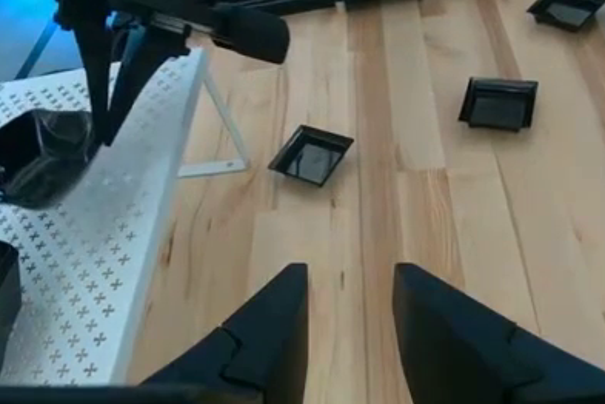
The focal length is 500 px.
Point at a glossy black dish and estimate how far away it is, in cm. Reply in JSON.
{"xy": [22, 168], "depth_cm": 29.2}
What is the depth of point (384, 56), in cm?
56.7
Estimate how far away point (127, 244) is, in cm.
29.3
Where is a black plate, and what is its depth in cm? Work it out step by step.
Location: (567, 6)
Edge pixels: (537, 0), (594, 14)
Span in pixels = sqrt((594 - 537)^2 + (14 - 0)^2) = 59 px
Physical span: about 6.0 cm
Depth = focal length * physical span / span in pixels = 500 * 6.0 / 59 = 50.8 cm
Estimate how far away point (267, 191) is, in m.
0.481
